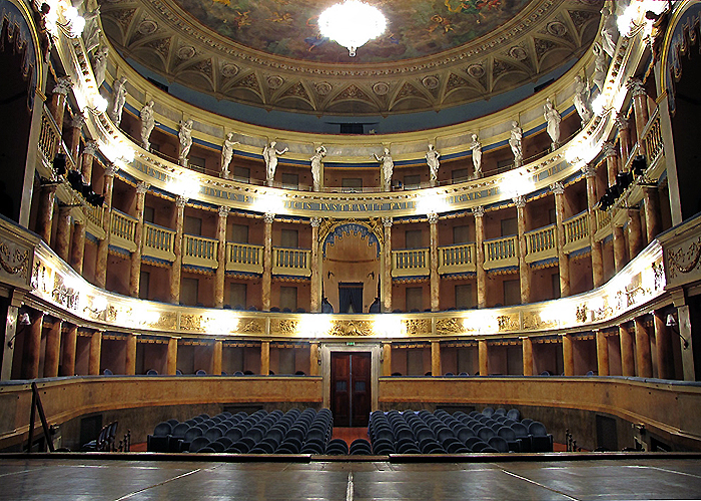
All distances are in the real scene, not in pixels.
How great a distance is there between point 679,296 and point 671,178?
2.58 meters

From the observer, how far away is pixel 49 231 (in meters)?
14.5

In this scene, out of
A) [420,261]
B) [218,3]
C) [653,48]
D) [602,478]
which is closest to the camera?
[602,478]

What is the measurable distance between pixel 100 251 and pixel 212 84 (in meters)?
11.2

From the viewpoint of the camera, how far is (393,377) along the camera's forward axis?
25.6 metres

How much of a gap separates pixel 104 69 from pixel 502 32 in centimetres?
1672

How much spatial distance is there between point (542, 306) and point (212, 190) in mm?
15615

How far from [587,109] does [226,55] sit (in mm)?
16383

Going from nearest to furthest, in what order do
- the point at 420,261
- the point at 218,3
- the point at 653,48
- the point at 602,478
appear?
1. the point at 602,478
2. the point at 653,48
3. the point at 218,3
4. the point at 420,261

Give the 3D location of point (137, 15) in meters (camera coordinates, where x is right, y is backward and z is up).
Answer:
(-8.84, -23.58, 9.75)

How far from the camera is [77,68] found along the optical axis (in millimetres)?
16609

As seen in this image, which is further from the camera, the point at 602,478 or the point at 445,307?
the point at 445,307

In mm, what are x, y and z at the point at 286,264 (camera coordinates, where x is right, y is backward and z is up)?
(-3155, -28172, -671)

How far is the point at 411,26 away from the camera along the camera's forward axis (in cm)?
2539

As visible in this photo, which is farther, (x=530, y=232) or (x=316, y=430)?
(x=530, y=232)

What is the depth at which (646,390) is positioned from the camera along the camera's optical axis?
495 inches

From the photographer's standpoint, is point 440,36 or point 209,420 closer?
point 209,420

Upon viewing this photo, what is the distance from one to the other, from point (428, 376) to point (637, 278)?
40.2 feet

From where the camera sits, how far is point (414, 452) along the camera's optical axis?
8836mm

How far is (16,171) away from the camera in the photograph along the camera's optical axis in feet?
39.7

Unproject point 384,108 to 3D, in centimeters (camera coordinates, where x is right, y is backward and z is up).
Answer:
(182, -3081, 769)

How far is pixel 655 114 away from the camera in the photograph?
13.9 meters

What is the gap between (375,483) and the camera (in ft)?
16.6
